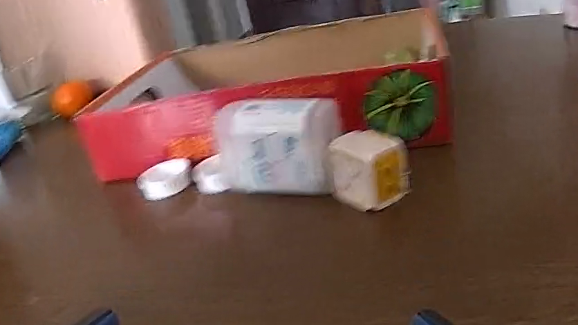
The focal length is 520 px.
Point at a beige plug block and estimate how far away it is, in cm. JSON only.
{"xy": [368, 171], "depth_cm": 31.2}
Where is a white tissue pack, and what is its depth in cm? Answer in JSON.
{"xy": [277, 146], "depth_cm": 34.6}
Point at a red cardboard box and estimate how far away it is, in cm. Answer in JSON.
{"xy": [157, 131], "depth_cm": 43.2}
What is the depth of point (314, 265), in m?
0.294
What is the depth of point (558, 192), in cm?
29.5
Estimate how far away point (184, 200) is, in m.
0.406
